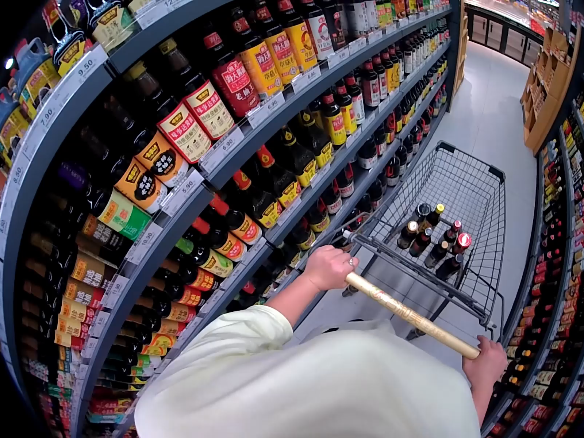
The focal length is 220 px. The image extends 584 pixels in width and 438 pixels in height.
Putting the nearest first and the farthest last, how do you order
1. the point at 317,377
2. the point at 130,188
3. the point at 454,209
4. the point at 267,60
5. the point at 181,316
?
the point at 317,377 < the point at 130,188 < the point at 267,60 < the point at 181,316 < the point at 454,209

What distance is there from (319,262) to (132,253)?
15.11 inches

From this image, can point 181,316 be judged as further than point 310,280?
Yes

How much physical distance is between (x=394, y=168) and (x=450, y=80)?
60.94 inches

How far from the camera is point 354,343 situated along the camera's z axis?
0.726ft

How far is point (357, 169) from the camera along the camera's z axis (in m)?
1.096

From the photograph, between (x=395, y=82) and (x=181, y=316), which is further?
(x=395, y=82)

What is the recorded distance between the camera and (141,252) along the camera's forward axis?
371 mm

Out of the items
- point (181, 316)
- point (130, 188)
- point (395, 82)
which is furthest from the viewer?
point (395, 82)

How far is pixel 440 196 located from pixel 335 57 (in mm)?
877

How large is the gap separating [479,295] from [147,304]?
1.005 meters

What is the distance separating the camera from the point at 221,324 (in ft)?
0.994

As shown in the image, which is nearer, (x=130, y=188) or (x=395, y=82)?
(x=130, y=188)

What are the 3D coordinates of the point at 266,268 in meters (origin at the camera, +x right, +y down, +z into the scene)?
(-0.098, 0.189, 0.837)

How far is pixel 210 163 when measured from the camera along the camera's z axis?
1.334 ft

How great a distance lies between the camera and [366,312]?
123.8 cm

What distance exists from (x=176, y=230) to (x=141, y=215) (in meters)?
0.081

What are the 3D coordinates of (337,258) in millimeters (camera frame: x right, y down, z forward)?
(90, 79, 440)

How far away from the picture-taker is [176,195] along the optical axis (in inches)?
15.07

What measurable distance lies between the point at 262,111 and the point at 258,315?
39.7 centimetres

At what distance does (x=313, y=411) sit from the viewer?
0.421ft

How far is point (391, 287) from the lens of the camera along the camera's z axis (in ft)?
4.021

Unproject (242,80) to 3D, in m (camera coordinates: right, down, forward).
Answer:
(-0.103, -0.264, 0.363)
